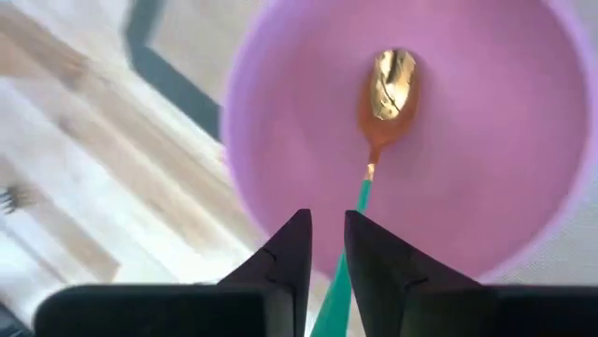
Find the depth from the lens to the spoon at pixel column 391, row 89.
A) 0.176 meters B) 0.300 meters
A)
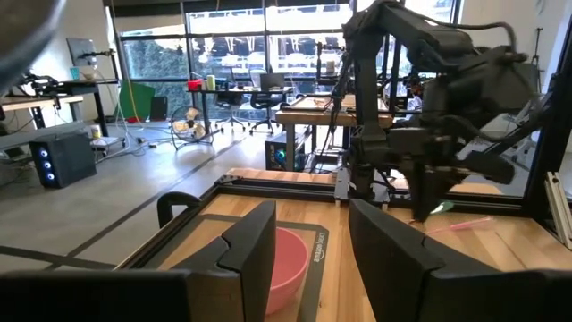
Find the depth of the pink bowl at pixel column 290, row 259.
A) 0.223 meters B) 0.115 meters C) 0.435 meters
C)
